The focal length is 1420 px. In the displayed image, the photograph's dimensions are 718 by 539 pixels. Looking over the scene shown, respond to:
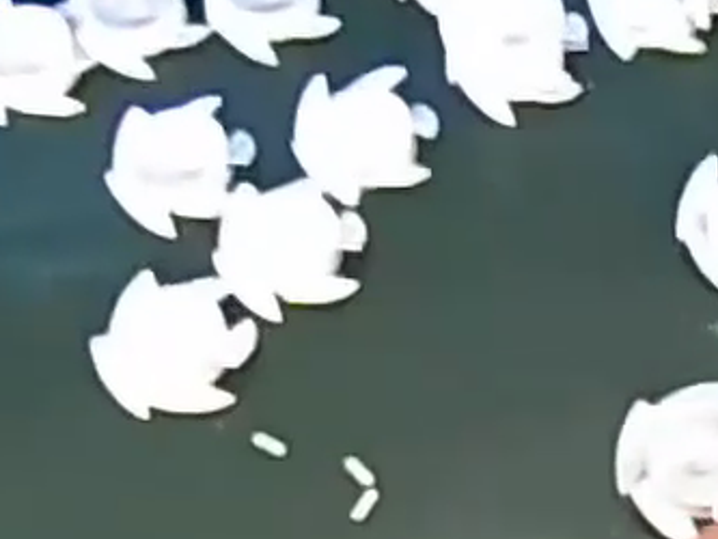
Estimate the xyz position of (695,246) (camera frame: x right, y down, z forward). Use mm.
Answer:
(93, -7, 386)

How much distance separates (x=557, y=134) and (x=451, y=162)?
0.108ft

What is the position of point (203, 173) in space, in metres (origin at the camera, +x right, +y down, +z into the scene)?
(-0.044, -0.027, 0.415)

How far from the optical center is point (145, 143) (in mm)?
421

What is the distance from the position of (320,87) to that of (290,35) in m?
0.029

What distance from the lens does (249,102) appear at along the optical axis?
427mm

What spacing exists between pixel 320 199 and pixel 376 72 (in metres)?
0.043

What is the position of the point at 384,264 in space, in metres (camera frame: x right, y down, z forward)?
(0.007, -0.001, 0.408)

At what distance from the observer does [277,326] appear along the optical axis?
39.7 centimetres

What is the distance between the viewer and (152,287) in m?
0.395

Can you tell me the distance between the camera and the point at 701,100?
0.421 metres

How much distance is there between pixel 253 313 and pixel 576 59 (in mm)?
123

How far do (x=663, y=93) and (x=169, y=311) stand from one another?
15.9 cm

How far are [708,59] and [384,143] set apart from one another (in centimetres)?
10.2

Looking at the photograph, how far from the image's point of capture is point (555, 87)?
421mm

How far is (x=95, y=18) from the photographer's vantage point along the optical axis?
1.466 feet

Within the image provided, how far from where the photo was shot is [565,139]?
42.0 cm

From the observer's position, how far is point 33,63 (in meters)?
0.444
